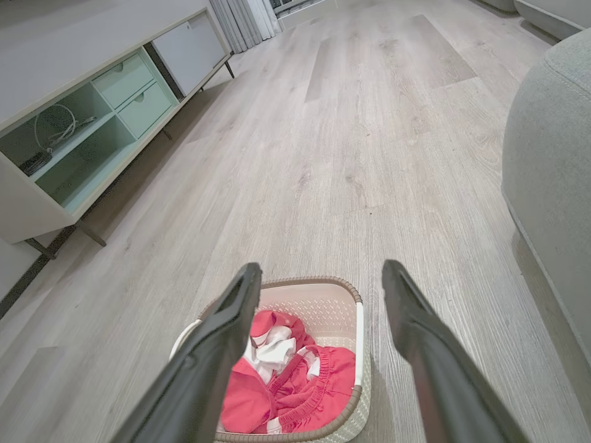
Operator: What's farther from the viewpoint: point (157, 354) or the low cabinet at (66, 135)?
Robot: the low cabinet at (66, 135)
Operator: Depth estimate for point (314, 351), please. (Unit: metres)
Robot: approx. 0.520 metres
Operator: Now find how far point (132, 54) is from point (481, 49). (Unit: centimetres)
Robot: approx. 163.5 centimetres
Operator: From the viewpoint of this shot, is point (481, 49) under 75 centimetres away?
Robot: no
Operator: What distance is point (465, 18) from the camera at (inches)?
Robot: approx. 62.0 inches
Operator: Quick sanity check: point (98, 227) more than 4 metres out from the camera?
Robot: no
